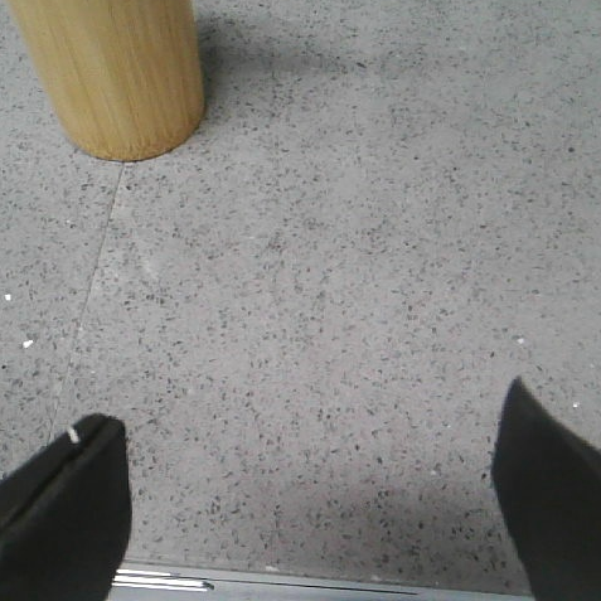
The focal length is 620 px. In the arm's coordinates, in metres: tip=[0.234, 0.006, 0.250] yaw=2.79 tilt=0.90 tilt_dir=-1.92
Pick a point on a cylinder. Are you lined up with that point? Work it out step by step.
Cylinder: at (116, 58)
Spot straight below the gripper: (318, 558)
Error right in the picture ~ -0.081 m
Error up in the picture ~ 0.194 m
Picture right, in the arm's axes = (cos(yaw), sin(yaw)) = (cos(2.79), sin(2.79)) = (-0.939, 0.344)
Picture up, in the arm's axes = (-sin(yaw), cos(yaw)) = (-0.344, -0.939)
Move = error right * picture right + error up * picture up = -0.081 * (-0.939, 0.344) + 0.194 * (-0.344, -0.939) = (0.009, -0.210) m
Goal = tip + move = (0.234, 0.006) + (0.009, -0.210) = (0.243, -0.204) m
Distance to move = sqrt(0.009**2 + (-0.210)**2) = 0.210 m
Lined up (within 0.02 m)? 0.210 >= 0.02, so no
